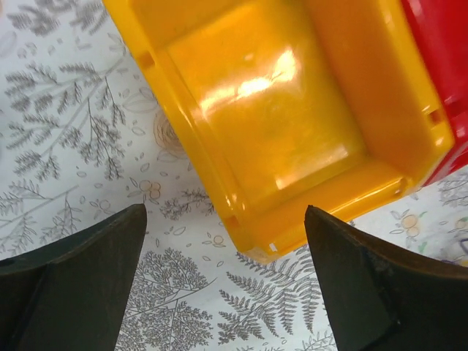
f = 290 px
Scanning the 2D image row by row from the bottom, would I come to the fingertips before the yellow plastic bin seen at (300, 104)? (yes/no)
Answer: Yes
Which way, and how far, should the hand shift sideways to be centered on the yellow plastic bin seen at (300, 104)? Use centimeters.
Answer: Right by 5.3 cm
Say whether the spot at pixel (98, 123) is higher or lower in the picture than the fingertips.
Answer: Higher
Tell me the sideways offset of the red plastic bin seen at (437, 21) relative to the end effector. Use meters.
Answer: Right by 0.096 m
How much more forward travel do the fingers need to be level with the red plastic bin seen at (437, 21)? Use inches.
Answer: ~2.2 in
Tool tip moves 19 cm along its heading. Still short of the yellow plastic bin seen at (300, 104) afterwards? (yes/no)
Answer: No
